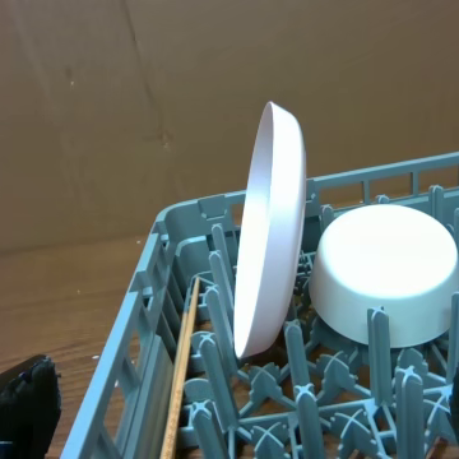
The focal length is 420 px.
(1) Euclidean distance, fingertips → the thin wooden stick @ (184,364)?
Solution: 24.8 centimetres
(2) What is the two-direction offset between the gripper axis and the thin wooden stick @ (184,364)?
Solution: left 5.6 centimetres, then down 16.2 centimetres
